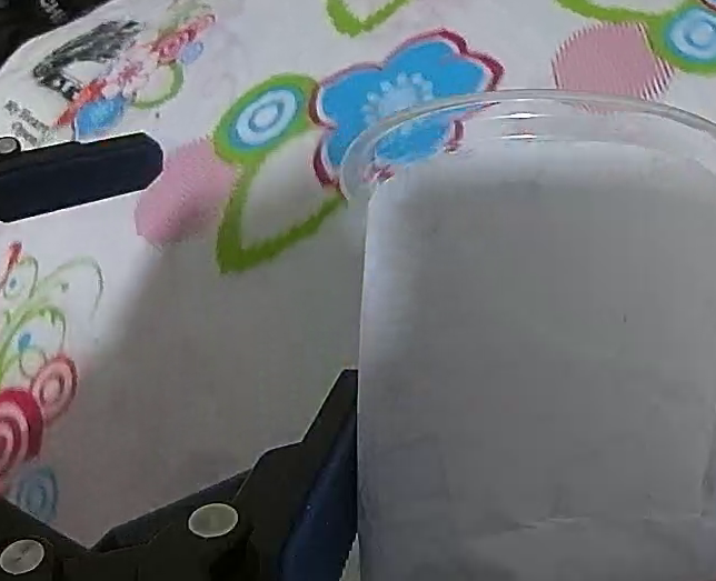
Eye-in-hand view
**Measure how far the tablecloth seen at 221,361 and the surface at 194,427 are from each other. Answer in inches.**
Somewhere around 1.1in.

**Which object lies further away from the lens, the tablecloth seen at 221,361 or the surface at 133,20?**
That's the surface at 133,20.

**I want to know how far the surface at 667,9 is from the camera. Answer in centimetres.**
The depth is 27.0cm.

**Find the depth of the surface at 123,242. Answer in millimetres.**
It's 309mm away.

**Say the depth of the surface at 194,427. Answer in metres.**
About 0.245m.

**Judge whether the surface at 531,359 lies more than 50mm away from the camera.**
yes

